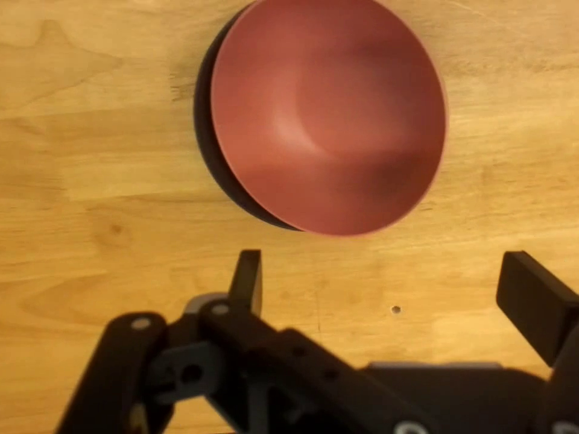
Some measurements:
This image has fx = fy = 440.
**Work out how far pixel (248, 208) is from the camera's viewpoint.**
34.7 cm

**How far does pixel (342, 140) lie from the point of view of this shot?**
38.1 cm

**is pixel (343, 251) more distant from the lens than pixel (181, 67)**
yes

